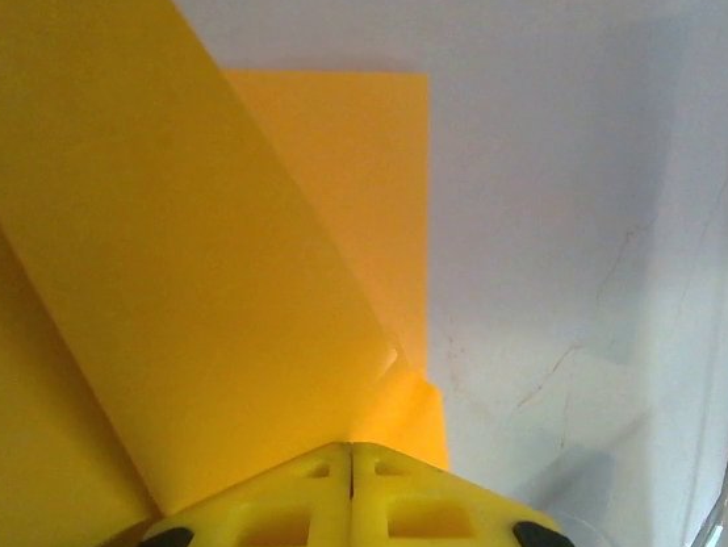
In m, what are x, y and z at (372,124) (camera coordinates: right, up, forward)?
(0.001, 0.024, 0.083)

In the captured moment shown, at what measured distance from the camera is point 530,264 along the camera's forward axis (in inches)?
5.23

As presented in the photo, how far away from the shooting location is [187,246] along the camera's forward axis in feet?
0.203

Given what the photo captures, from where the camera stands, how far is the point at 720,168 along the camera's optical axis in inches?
10.60

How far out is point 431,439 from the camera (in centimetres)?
11.2

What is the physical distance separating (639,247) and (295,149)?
0.166 metres

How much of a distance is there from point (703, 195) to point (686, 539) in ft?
1.069

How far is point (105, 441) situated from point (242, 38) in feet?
0.171

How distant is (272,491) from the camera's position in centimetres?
7.2

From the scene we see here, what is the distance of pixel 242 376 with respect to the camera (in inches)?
2.79

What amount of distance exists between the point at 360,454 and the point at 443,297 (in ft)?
0.123

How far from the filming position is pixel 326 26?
7.4 cm

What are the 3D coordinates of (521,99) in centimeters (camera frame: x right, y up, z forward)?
(3.4, 3.8, 11.5)

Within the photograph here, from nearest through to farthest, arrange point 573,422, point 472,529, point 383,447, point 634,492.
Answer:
1. point 472,529
2. point 383,447
3. point 573,422
4. point 634,492

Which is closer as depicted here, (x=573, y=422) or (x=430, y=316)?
(x=430, y=316)

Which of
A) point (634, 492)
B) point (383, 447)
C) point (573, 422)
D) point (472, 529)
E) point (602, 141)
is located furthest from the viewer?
point (634, 492)

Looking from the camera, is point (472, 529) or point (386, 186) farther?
point (386, 186)

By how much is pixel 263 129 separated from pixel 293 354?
33mm

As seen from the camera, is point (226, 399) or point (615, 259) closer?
point (226, 399)

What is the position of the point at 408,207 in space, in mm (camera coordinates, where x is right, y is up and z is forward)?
(8, 12, 94)

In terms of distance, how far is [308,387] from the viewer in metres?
0.080

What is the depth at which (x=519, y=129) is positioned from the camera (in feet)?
0.384

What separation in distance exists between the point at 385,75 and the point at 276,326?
4.4 centimetres
